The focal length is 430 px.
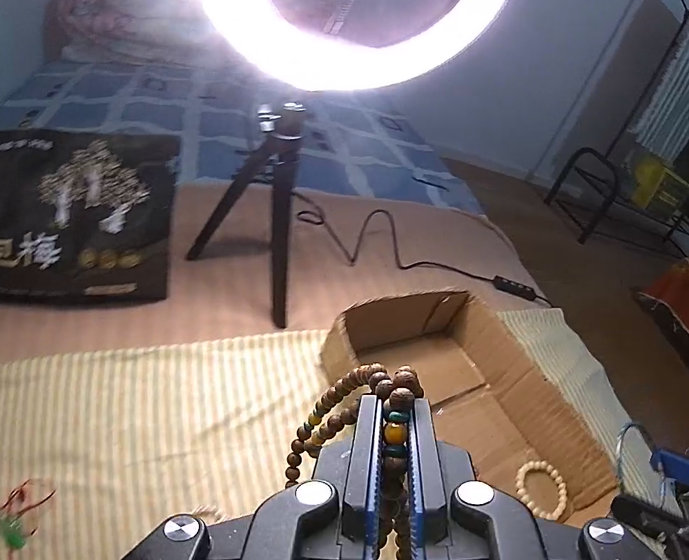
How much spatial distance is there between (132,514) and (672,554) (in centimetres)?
32.4

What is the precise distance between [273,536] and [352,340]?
31.9cm

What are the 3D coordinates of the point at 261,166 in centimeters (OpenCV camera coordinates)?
(-7.4, -10.1, 36.6)

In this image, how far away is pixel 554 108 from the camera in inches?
72.78

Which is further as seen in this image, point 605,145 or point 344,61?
point 605,145

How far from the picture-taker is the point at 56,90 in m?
0.69

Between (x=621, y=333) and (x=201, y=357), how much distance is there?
1.45 meters

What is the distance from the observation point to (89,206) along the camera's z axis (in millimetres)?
313

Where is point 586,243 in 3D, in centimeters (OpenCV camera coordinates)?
(113.0, -18.6, 176.8)

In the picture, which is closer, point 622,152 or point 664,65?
point 664,65

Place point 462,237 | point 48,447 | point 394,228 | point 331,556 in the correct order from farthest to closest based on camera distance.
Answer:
point 462,237, point 394,228, point 48,447, point 331,556

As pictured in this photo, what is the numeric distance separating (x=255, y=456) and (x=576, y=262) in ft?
5.37

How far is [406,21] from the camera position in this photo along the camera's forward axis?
0.973ft

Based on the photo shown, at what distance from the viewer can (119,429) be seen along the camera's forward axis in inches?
10.71

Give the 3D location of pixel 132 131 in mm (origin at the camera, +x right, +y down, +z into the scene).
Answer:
(-360, -249, 620)

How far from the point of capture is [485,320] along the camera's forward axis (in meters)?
0.41

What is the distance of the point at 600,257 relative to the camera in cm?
170.7

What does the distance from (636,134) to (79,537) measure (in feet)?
7.18

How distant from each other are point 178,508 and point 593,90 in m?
2.38

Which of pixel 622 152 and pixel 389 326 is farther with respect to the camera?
pixel 622 152

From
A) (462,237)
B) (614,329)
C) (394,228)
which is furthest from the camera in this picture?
(614,329)

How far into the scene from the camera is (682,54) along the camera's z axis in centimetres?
124.9

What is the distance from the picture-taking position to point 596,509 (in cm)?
28.4
